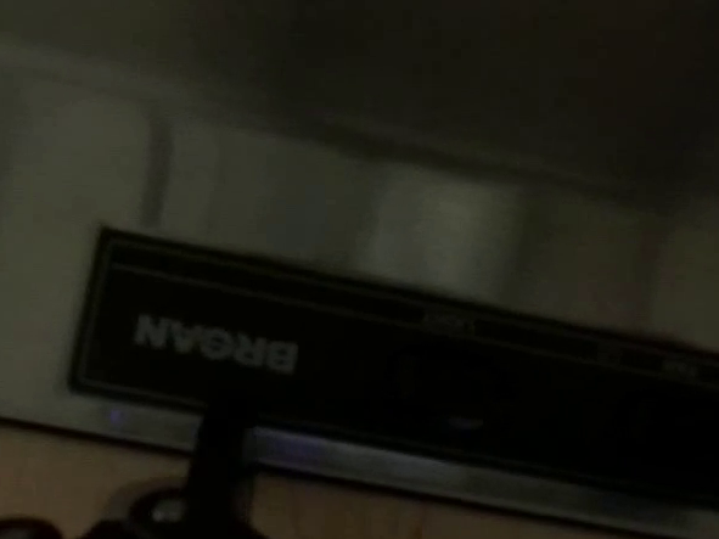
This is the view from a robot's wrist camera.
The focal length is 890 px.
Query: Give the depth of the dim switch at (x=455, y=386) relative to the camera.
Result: From where the picture was taken, the dim switch at (x=455, y=386) is about 16.7 cm away.
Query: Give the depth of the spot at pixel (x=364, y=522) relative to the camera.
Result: From where the picture was taken, the spot at pixel (x=364, y=522) is about 16.2 cm away.
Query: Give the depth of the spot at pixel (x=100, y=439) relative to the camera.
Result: From where the picture was taken, the spot at pixel (x=100, y=439) is about 15.7 cm away.
